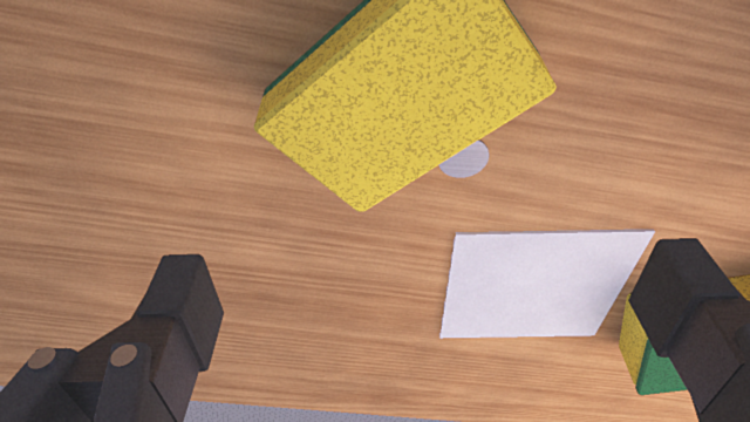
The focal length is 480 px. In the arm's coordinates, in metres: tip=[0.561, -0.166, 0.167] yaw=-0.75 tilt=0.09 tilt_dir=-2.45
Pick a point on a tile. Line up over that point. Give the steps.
Tile: at (537, 281)
Going straight down, the gripper lands at: (408, 99)
Error right in the image ~ 0.085 m
Error up in the image ~ -0.148 m
Image right, in the arm's axes = (cos(yaw), sin(yaw)) = (cos(-0.75), sin(-0.75)) = (0.732, -0.682)
Image up, in the arm's axes = (-sin(yaw), cos(yaw)) = (0.682, 0.732)
Move = error right * image right + error up * image up = 0.085 * (0.732, -0.682) + (-0.148) * (0.682, 0.732) = (-0.039, -0.166) m
New position = tip + move = (0.561, -0.166) + (-0.039, -0.166) = (0.522, -0.332) m
Distance to move = sqrt((-0.039)**2 + (-0.166)**2) = 0.171 m
Lined up to begin with (within 0.02 m)? 0.171 >= 0.02, so no
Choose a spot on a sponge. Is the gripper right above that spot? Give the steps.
Sponge: at (401, 93)
Going straight down, the gripper lands at: (408, 99)
Error right in the image ~ -0.003 m
Error up in the image ~ 0.003 m
Image right, in the arm's axes = (cos(yaw), sin(yaw)) = (cos(-0.75), sin(-0.75)) = (0.732, -0.682)
Image up, in the arm's axes = (-sin(yaw), cos(yaw)) = (0.682, 0.732)
Move = error right * image right + error up * image up = -0.003 * (0.732, -0.682) + 0.003 * (0.682, 0.732) = (0.000, 0.004) m
New position = tip + move = (0.561, -0.166) + (0.000, 0.004) = (0.561, -0.162) m
Distance to move = sqrt(0.000**2 + 0.004**2) = 0.004 m
Lined up (within 0.02 m)? 0.004 < 0.02, so yes
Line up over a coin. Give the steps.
Coin: at (466, 161)
Going straight down, the gripper lands at: (408, 99)
Error right in the image ~ 0.031 m
Error up in the image ~ -0.051 m
Image right, in the arm's axes = (cos(yaw), sin(yaw)) = (cos(-0.75), sin(-0.75)) = (0.732, -0.682)
Image up, in the arm's axes = (-sin(yaw), cos(yaw)) = (0.682, 0.732)
Move = error right * image right + error up * image up = 0.031 * (0.732, -0.682) + (-0.051) * (0.682, 0.732) = (-0.012, -0.058) m
New position = tip + move = (0.561, -0.166) + (-0.012, -0.058) = (0.549, -0.224) m
Distance to move = sqrt((-0.012)**2 + (-0.058)**2) = 0.059 m
Lined up to begin with (within 0.02 m)? 0.059 >= 0.02, so no
